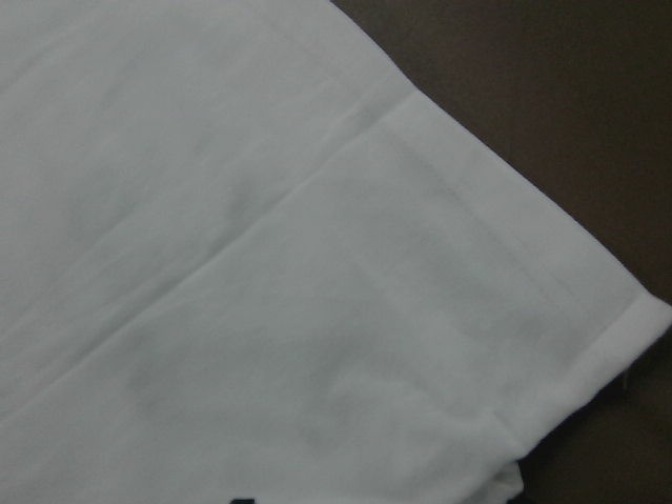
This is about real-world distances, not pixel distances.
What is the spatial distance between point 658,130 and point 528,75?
50 mm

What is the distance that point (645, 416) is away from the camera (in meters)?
0.150

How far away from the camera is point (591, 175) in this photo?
17.3 cm

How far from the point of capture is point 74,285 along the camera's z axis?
215mm

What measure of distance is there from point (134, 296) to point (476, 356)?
140mm

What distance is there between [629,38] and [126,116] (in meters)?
0.217

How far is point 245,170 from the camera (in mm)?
209

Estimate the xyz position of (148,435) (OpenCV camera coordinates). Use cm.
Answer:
(-7.2, 7.1, 18.9)

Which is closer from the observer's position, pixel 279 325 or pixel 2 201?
pixel 279 325

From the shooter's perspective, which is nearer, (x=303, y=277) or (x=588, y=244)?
(x=588, y=244)

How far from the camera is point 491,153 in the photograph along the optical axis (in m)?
0.184

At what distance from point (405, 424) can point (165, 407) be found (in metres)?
0.093

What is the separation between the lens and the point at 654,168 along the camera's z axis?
0.168m

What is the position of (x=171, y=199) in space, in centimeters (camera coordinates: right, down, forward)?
(-7.2, -2.3, 21.4)

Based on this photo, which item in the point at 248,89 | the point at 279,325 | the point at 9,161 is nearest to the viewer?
the point at 279,325

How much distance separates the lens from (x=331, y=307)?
0.603 ft

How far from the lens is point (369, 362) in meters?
0.175

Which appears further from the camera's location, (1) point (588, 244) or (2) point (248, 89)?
(2) point (248, 89)

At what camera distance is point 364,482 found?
16.5cm

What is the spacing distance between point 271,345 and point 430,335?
2.36 inches

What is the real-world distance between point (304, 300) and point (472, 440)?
7.7cm

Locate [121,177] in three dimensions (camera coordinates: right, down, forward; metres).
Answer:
(-0.099, -0.034, 0.224)

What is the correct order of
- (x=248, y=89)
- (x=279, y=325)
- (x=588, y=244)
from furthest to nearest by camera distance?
1. (x=248, y=89)
2. (x=279, y=325)
3. (x=588, y=244)
